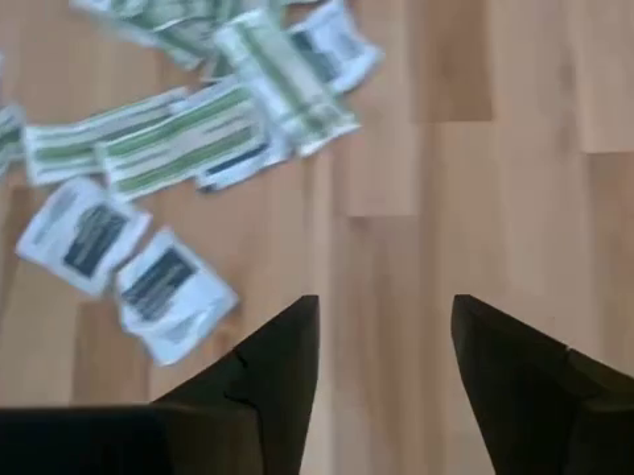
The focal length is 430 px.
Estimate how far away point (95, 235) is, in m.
0.224
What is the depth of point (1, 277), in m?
0.224
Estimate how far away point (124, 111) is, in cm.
23.5
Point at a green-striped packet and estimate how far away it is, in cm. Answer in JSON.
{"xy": [307, 111], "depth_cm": 22.6}
